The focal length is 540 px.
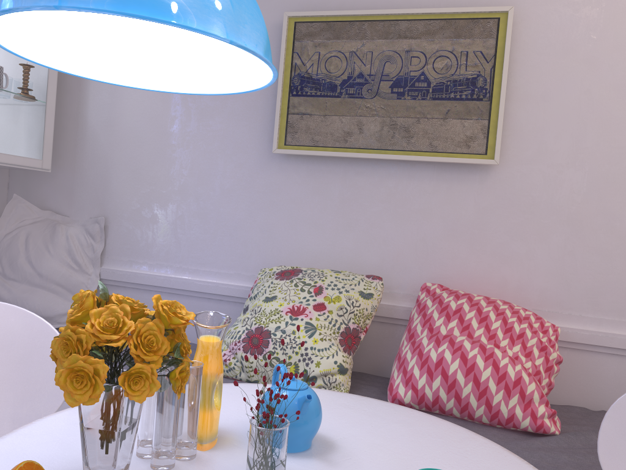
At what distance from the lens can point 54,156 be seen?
9.38 feet

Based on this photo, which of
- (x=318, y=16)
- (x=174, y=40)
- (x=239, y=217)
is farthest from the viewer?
(x=239, y=217)

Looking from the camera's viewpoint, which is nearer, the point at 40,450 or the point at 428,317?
the point at 40,450

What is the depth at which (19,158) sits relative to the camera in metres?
2.51

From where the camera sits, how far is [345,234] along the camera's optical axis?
2.42m

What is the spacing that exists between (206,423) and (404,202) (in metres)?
1.48

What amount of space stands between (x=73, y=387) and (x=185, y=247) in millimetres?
1863

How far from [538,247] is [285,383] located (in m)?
1.44

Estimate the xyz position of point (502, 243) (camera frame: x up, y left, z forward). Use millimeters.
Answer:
(-36, -781, 2230)

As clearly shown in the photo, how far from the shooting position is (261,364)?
6.55 ft

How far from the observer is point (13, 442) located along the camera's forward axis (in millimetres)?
1068

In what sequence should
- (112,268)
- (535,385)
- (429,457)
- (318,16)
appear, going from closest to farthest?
(429,457)
(535,385)
(318,16)
(112,268)

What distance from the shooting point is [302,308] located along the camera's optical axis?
208cm

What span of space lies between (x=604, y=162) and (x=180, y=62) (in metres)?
1.66

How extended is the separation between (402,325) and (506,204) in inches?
26.3

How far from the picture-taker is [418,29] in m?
2.26

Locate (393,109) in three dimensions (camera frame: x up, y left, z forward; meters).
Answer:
(0.53, -0.34, 2.29)

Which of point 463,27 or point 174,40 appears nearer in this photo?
point 174,40

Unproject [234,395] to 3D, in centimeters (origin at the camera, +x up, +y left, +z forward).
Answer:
(-43, 21, 145)

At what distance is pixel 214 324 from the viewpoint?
1.19 meters

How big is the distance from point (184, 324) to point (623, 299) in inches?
73.4

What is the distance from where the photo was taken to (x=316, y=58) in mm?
2383

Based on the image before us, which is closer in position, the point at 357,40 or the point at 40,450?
the point at 40,450
